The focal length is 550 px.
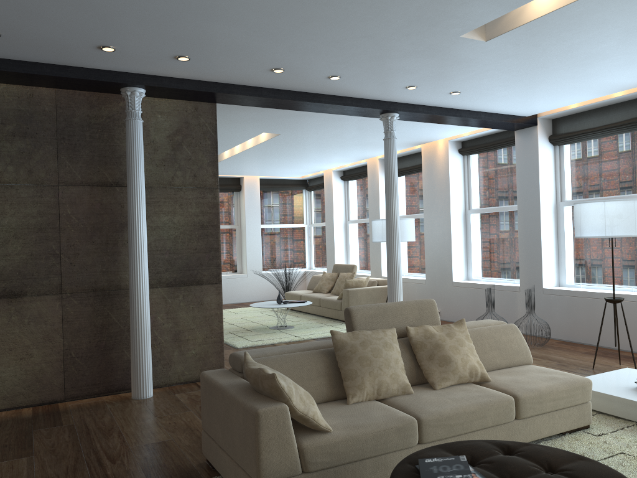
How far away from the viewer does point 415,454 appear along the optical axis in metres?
2.70

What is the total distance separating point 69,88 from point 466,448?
455cm

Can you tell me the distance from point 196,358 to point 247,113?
9.79ft

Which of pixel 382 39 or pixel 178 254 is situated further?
pixel 178 254

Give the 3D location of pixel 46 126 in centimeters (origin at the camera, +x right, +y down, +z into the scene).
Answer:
(-250, -104, 507)

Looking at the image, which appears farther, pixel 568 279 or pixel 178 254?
pixel 568 279

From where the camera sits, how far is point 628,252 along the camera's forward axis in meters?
6.78

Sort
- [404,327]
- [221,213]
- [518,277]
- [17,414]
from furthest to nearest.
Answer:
[221,213], [518,277], [17,414], [404,327]

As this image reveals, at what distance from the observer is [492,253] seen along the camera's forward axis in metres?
8.74

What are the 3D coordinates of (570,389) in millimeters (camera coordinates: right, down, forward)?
(1736, 1036, 3805)

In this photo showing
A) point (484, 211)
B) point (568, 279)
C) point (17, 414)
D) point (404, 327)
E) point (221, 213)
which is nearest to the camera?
point (404, 327)

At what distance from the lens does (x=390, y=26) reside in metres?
4.11

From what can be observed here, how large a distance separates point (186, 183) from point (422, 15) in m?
2.90

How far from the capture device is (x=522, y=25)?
165 inches

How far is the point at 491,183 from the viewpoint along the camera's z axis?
8778mm

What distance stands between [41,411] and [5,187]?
6.57 ft

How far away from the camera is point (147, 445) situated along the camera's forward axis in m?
3.93

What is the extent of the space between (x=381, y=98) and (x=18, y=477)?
4.86 metres

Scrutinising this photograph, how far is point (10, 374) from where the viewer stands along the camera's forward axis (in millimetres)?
4894

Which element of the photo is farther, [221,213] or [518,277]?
[221,213]

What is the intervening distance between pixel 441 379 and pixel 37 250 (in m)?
3.72

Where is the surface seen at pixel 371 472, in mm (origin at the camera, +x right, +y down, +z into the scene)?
(293, 1283, 3038)

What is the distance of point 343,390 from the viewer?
140 inches
